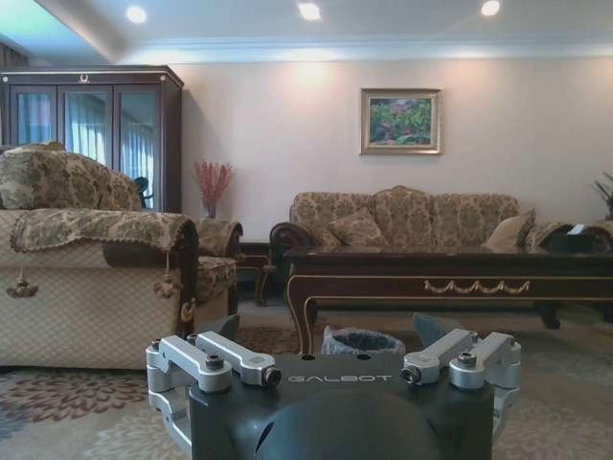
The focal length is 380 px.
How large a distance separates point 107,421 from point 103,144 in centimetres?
277.1

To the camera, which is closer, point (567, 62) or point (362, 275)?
point (362, 275)

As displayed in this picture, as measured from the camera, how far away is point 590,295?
153.8 cm

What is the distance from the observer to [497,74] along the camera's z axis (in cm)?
346.4

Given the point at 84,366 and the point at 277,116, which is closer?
the point at 84,366

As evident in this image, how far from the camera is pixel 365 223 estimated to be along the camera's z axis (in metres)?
3.082

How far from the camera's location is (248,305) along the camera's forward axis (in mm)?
2888

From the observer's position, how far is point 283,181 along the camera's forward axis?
3.539 metres

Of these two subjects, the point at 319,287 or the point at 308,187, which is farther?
the point at 308,187

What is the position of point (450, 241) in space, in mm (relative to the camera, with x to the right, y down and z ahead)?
(1192, 48, 3131)

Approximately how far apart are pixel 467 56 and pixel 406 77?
1.970ft

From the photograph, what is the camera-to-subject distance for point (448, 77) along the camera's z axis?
3.482m

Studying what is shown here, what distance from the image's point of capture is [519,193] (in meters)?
3.456

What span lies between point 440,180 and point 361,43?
147.6 cm

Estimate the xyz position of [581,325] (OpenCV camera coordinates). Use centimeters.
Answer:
(165.6, 53.7, 225.0)

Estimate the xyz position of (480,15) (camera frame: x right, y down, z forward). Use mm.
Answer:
(1452, -1850, 3126)

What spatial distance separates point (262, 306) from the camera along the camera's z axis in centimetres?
283.0

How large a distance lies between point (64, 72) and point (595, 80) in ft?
15.456

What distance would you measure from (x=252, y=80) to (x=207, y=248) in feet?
7.003

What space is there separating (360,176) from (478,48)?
1621 millimetres

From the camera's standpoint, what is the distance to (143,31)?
3.381 meters
